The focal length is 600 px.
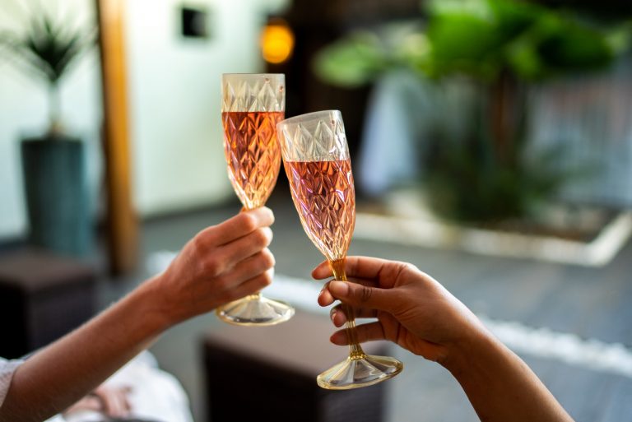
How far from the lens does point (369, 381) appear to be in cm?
80

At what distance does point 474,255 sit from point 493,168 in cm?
123

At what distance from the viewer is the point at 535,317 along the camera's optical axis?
11.1 feet

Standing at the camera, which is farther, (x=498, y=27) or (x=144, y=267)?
(x=498, y=27)

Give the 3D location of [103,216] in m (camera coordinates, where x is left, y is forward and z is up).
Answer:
(2.05, 5.73, -0.06)

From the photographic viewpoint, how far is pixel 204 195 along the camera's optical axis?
6.86 metres

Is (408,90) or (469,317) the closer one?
(469,317)

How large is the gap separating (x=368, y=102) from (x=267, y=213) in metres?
7.53

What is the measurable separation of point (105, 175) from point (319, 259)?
1723 mm

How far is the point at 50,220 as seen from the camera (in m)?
4.15

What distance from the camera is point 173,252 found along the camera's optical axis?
4809mm

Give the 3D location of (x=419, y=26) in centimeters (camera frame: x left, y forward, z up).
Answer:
(-129, 743, 230)

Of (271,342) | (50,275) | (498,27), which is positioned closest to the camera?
(271,342)

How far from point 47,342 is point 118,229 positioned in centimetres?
166

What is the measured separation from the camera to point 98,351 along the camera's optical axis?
0.95 meters

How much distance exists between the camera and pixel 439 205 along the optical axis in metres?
5.95

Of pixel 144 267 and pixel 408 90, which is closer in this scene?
pixel 144 267

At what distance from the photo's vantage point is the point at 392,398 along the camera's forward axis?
97.1 inches

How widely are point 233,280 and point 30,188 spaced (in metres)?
3.76

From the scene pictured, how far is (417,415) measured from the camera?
7.48 ft

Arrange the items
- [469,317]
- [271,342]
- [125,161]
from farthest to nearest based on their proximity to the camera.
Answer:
[125,161] > [271,342] > [469,317]

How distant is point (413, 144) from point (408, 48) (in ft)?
5.34

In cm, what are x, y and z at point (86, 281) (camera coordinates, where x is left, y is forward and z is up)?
(106, 275, -33)
